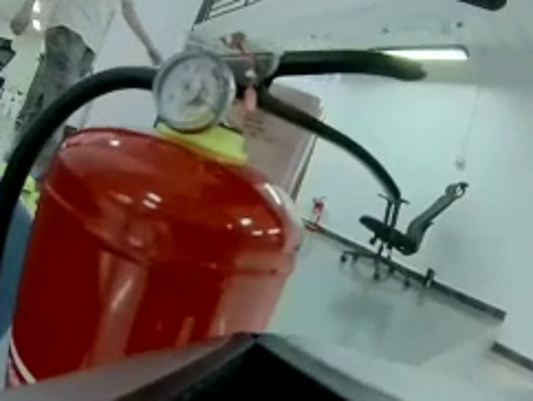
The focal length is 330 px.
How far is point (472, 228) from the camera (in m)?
2.635
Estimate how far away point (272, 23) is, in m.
3.803
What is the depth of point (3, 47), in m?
3.356
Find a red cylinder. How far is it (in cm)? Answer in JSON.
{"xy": [159, 243], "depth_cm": 10.3}
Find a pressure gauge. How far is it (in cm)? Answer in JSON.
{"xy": [194, 87], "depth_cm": 13.6}
